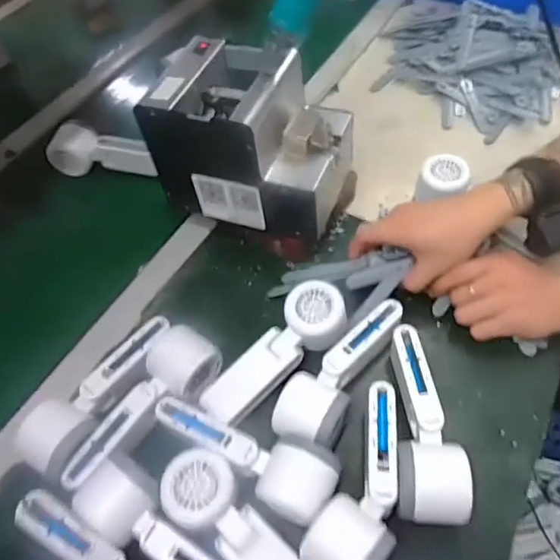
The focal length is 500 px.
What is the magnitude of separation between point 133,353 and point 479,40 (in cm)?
63.0

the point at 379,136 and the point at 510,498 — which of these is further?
the point at 379,136

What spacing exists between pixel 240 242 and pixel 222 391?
195 mm

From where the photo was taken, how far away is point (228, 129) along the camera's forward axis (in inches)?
17.22

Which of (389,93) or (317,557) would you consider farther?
(389,93)

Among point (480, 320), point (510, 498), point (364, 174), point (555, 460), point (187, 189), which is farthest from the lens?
point (555, 460)

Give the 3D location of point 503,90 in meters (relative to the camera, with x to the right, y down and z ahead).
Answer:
(0.307, -0.260, 0.684)

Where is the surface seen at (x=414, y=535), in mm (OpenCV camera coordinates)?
(106, 201, 396)

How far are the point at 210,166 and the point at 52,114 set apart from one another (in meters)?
0.40

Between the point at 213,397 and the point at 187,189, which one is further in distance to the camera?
the point at 187,189

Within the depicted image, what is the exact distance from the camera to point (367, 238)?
19.84 inches

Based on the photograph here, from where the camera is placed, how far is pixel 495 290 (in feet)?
1.54

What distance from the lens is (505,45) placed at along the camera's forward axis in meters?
0.69

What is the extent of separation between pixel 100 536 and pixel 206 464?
0.09 meters

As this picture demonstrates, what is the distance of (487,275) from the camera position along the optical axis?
473 millimetres

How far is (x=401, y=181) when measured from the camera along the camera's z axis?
0.64m

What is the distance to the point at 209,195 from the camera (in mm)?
521

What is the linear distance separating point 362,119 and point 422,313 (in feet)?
1.02

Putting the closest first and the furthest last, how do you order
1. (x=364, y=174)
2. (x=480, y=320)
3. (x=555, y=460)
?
1. (x=480, y=320)
2. (x=364, y=174)
3. (x=555, y=460)

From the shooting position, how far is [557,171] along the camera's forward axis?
1.520 ft

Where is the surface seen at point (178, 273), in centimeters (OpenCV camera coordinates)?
(-11.4, -0.8, 56.5)

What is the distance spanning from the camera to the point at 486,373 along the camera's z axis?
481 millimetres

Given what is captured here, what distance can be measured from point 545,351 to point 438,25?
53.2 cm
